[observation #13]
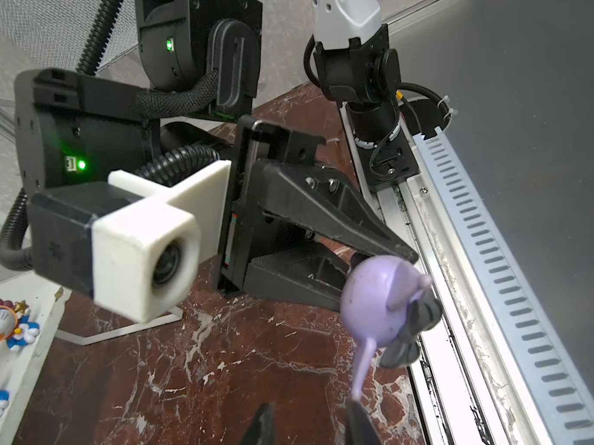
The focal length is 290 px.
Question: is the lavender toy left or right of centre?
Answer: right

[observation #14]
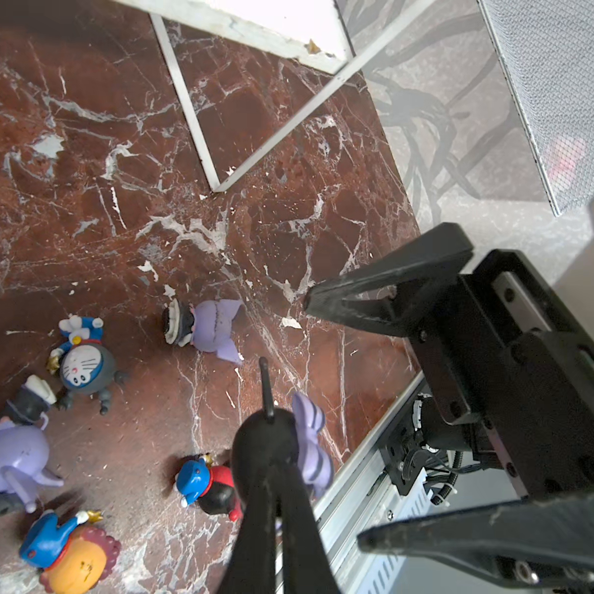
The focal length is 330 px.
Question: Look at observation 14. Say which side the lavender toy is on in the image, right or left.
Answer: left

